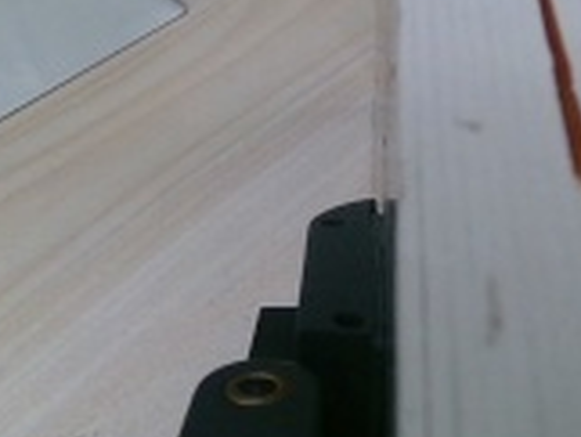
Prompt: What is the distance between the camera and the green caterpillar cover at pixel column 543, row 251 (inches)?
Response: 2.6 in

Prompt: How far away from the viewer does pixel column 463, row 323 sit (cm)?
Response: 6.2 cm

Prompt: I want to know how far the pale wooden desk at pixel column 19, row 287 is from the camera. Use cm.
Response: 20.1 cm

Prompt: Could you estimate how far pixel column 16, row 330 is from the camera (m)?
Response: 0.194 m

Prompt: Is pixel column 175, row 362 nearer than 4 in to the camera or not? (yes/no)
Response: no

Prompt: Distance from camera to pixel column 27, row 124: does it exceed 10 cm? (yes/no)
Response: yes

